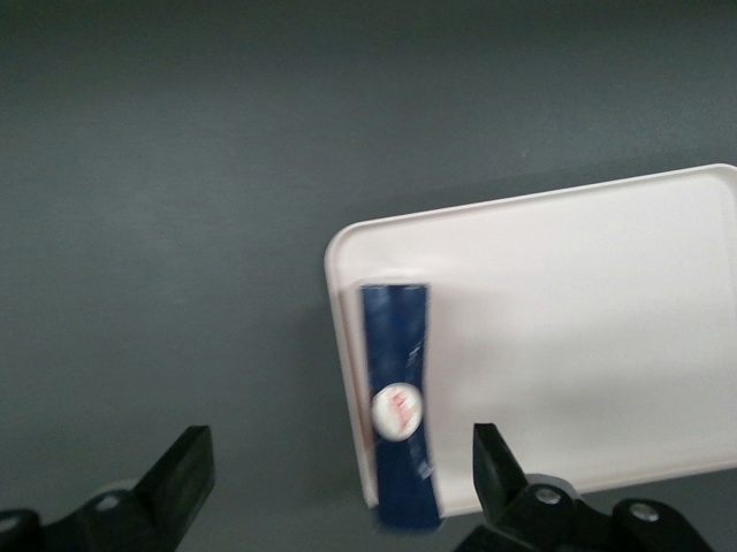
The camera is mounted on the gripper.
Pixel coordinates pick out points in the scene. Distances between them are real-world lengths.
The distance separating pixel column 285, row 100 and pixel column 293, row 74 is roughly 22 mm.
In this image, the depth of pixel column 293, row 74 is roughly 361 mm.
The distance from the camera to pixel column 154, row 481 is 115 mm.
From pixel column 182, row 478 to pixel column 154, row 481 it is 12 mm.
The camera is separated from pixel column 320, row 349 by 376 mm.
